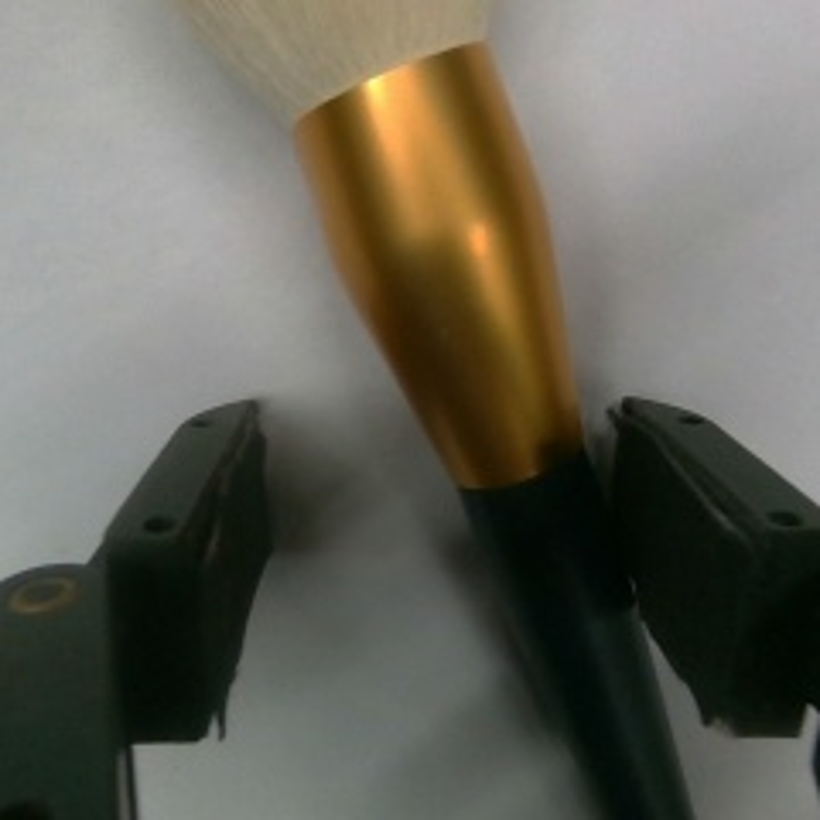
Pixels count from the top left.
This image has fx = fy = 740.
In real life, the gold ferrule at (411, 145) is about 4.1 cm long.
